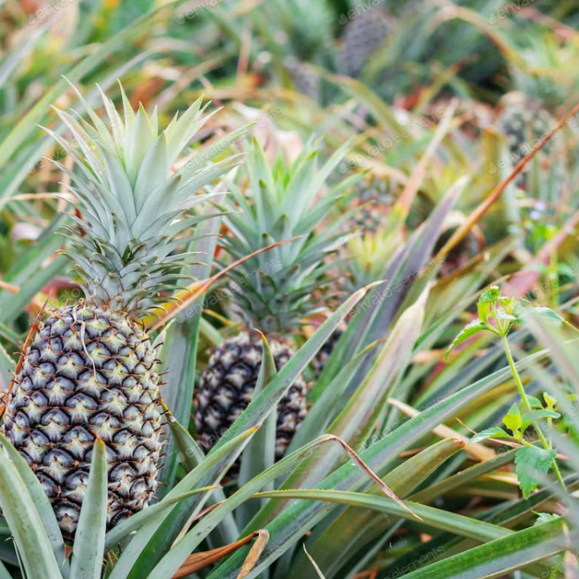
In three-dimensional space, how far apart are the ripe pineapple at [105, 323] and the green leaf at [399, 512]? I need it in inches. Between the ripe pineapple at [105, 323] and the green leaf at [399, 512], the distance is 10 in.
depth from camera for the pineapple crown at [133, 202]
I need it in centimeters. Looking through the camera, the pineapple crown at [133, 202] is about 68 cm away.
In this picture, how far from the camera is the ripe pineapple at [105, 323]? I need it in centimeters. In camera coordinates, the ripe pineapple at [105, 323] has a depth of 67 cm.
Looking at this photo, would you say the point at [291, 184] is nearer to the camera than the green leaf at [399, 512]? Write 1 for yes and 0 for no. 0
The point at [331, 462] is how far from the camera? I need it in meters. The distance from the camera to the point at [331, 462] is 0.74 m.
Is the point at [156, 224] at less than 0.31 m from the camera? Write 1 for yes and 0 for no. 0
